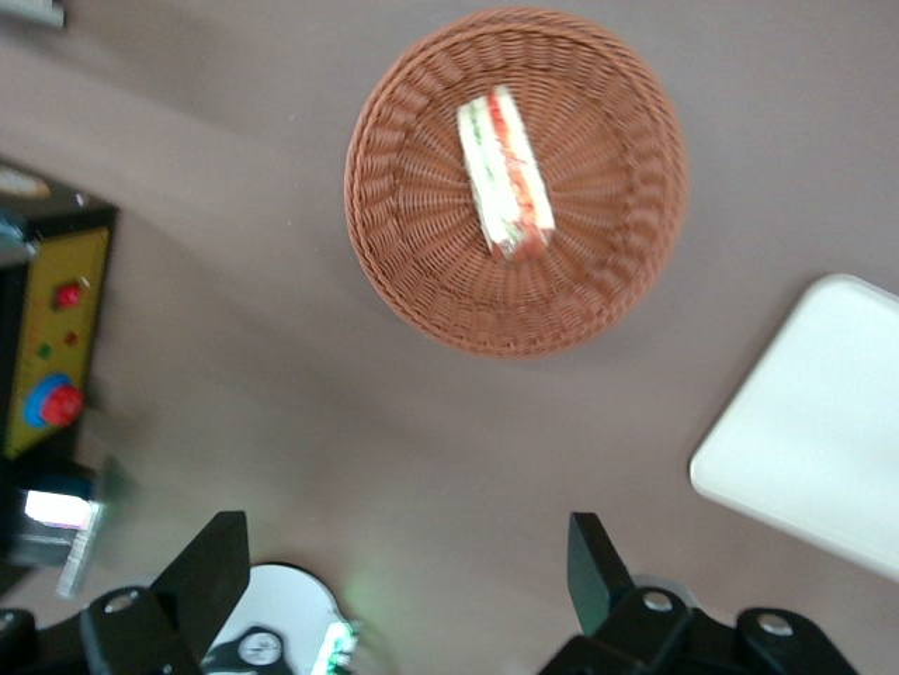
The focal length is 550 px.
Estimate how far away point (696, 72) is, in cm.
47.6
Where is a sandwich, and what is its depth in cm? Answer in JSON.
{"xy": [506, 173], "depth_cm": 43.1}
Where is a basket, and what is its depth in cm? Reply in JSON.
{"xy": [408, 238], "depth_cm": 53.1}
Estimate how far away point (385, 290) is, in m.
0.508
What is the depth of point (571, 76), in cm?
46.8
